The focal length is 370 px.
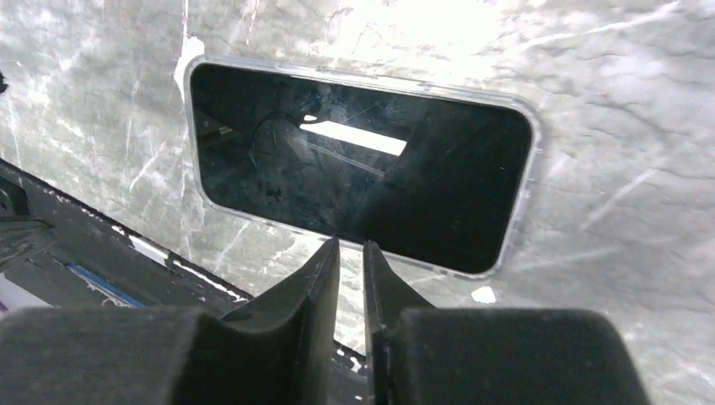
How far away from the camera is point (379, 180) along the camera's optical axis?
158 millimetres

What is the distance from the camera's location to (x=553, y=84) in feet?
0.407

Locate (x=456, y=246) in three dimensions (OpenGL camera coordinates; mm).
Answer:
(40, -20, -157)

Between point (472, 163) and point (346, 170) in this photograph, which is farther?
point (346, 170)

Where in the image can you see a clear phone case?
(529, 136)

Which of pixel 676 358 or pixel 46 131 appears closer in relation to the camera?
pixel 676 358

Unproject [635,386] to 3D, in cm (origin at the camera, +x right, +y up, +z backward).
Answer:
(2.2, -1.5, -2.9)

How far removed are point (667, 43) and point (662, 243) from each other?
68 millimetres

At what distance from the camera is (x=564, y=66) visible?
121mm

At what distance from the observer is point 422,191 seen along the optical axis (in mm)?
153

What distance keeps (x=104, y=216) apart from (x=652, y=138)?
302 millimetres

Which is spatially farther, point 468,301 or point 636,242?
point 468,301

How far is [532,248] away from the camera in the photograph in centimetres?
14.8

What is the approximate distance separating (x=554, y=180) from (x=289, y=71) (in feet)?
0.373

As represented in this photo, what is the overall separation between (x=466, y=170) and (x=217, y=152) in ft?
0.379

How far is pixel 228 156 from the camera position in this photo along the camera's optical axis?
0.175 m

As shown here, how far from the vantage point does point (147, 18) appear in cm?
17.3

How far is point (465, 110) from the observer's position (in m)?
0.136
